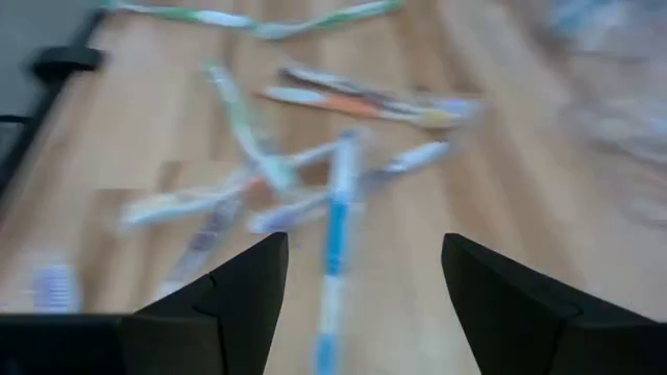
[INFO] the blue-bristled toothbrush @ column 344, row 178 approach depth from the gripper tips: 5.4 in.
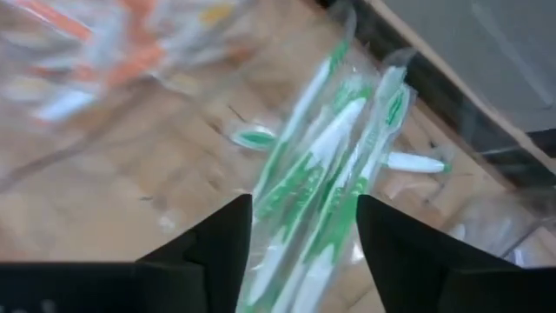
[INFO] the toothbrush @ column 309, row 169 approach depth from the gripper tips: 3.1 in.
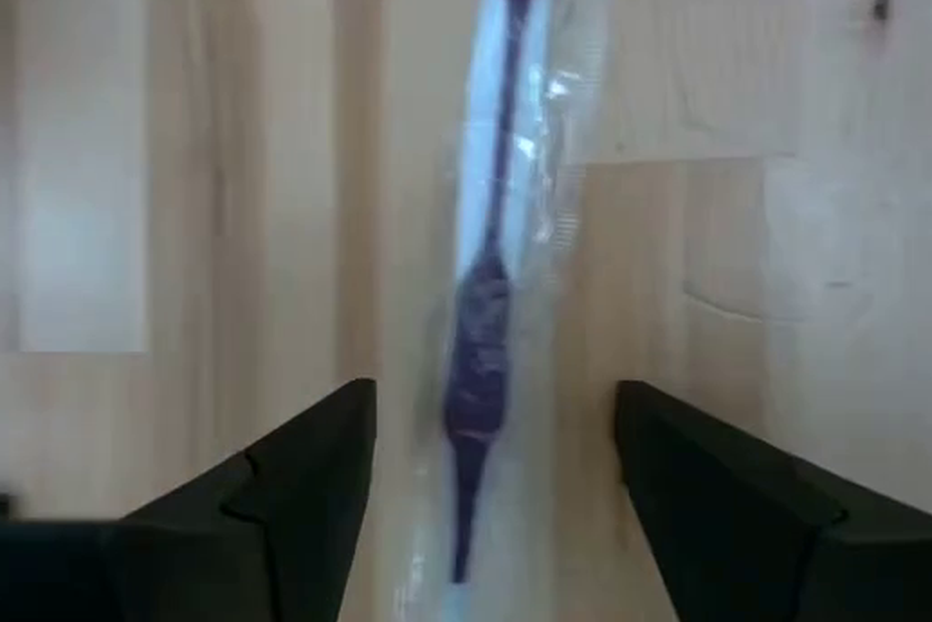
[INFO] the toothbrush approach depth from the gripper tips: 0.5 in.
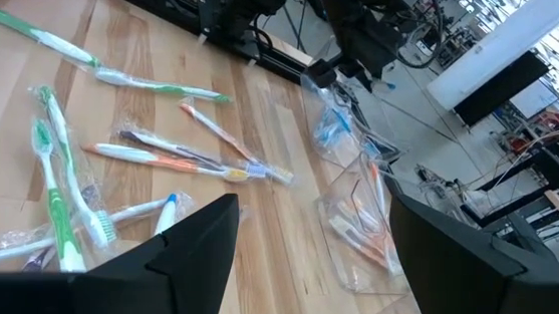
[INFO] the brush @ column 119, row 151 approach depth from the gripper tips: 8.2 in.
